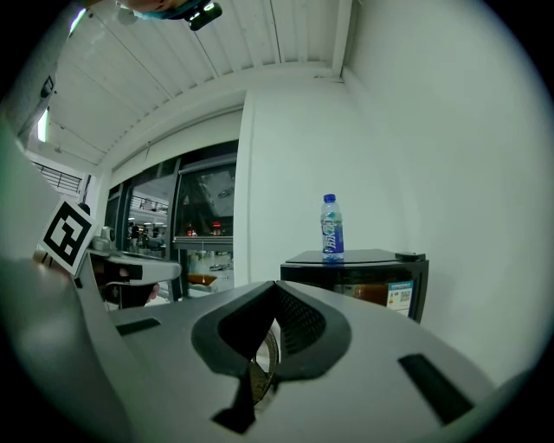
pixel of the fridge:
(373, 282)
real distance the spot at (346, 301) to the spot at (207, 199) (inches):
55.3
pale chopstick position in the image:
No pale chopstick visible.
